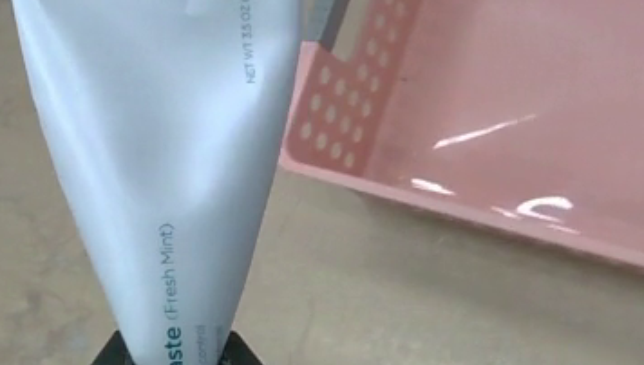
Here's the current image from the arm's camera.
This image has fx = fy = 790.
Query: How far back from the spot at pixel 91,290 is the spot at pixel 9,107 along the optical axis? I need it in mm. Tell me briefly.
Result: The gap is 85 millimetres.
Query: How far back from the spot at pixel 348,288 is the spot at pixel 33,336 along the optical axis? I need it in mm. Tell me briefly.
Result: The gap is 82 millimetres.
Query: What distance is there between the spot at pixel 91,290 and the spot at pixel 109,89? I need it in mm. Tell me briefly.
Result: I get 417 millimetres.
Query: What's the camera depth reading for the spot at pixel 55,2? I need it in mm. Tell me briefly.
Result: Estimated at 116 millimetres.
